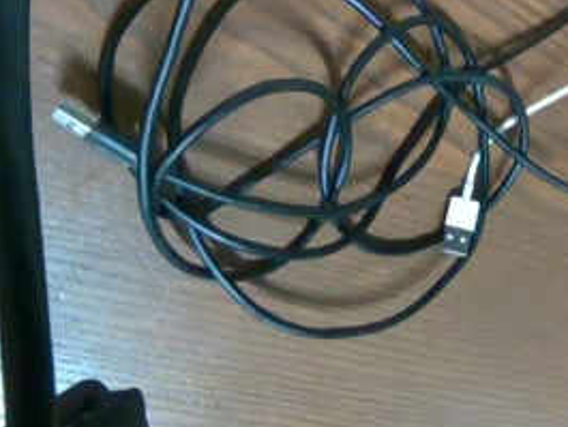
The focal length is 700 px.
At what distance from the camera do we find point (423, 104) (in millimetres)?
304

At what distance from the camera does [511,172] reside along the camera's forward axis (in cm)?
32.9

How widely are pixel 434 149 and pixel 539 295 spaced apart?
0.113 metres

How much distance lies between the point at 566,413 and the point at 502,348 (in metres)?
0.074

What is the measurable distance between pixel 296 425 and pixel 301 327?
0.051 meters

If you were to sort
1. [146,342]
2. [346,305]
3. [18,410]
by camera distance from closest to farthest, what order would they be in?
[18,410]
[146,342]
[346,305]

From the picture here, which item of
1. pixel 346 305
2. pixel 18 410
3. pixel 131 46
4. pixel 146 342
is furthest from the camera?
pixel 346 305

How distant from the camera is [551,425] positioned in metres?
0.390

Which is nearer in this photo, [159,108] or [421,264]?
[159,108]

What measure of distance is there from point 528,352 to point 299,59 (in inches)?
8.15

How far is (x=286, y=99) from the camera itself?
282 millimetres

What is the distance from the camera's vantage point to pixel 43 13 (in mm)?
245

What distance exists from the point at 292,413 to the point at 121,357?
8.3cm

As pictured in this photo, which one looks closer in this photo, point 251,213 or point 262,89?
point 262,89

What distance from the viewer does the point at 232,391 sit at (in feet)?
1.014

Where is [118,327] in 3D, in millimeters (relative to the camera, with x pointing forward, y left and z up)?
(284, 62, -43)

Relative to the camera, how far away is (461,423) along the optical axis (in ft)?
1.193

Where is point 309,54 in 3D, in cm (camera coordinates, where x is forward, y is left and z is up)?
(28.0, -1.1, 6.4)

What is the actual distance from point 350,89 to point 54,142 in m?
0.114

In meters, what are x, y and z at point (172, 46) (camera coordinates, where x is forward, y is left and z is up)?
(0.255, 0.039, 0.060)

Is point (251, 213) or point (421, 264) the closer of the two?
point (251, 213)

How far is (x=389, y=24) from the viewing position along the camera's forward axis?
0.283 m

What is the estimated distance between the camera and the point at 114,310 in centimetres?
28.1
